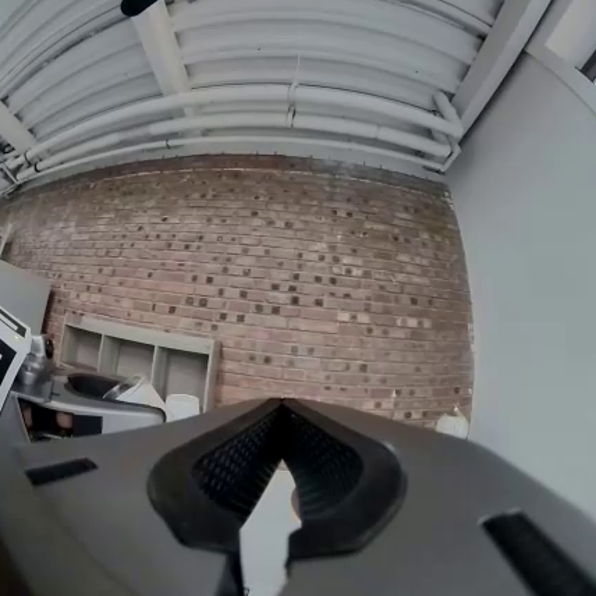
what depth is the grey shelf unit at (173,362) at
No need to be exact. about 92 centimetres
